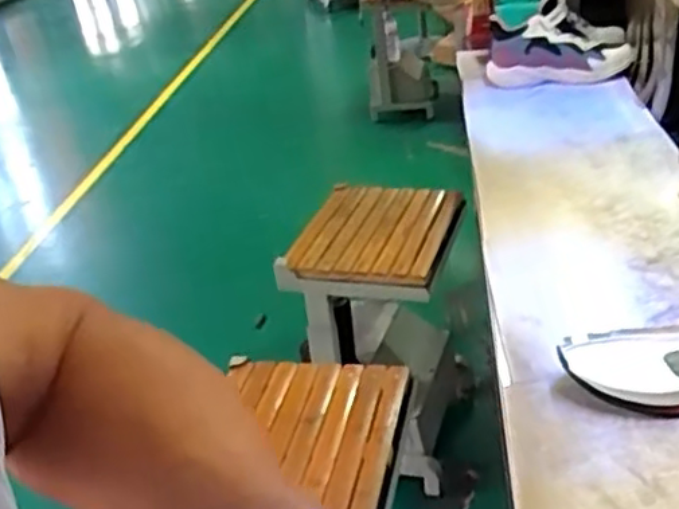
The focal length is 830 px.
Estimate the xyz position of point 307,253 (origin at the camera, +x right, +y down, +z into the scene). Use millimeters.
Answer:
(-58, -2, 1531)

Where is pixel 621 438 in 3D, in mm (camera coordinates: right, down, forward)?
(237, 155, 676)

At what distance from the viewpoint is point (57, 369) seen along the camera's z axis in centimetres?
39.5

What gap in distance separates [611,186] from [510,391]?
1.573ft

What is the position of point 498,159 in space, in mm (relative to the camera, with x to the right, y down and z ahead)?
(250, -150, 1289)

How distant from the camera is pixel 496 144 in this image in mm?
1372

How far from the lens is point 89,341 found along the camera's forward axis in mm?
410

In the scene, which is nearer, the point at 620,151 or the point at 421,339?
the point at 620,151

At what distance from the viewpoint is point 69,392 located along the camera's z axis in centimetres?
39.0

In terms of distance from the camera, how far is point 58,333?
1.340ft

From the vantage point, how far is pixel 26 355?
1.287 feet

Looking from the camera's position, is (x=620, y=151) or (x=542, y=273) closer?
(x=542, y=273)

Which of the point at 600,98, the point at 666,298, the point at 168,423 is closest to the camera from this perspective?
the point at 168,423

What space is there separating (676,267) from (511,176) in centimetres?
35.6

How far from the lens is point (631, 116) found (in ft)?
4.449

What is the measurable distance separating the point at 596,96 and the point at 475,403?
0.808 m

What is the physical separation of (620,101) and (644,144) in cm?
20.7

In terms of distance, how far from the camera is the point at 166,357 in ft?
1.356

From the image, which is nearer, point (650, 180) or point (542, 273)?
point (542, 273)

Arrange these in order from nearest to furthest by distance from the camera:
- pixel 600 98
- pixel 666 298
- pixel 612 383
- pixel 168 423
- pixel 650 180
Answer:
pixel 168 423 < pixel 612 383 < pixel 666 298 < pixel 650 180 < pixel 600 98

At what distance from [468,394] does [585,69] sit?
80.8cm

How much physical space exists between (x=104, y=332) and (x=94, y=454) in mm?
61

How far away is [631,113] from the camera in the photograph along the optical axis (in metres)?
1.369
